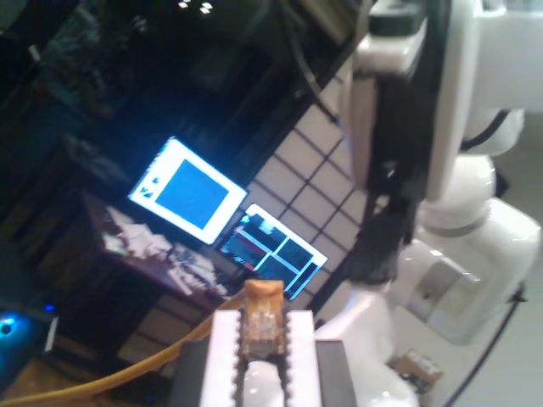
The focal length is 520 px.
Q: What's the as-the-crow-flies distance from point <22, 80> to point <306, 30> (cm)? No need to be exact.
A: Measured in 3D, the distance from point <22, 80> to point <306, 30> is 140 centimeters.
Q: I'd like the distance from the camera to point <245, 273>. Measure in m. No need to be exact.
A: The z-distance from the camera to point <245, 273> is 2.56 meters.
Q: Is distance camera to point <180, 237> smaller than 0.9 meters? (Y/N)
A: N
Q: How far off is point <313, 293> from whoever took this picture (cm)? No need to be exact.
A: The z-distance from the camera to point <313, 293> is 315 centimeters.
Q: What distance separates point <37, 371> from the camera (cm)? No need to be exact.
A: The camera sees point <37, 371> at a depth of 205 centimeters.
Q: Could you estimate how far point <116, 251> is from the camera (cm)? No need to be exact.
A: Point <116, 251> sits 162 centimeters from the camera.
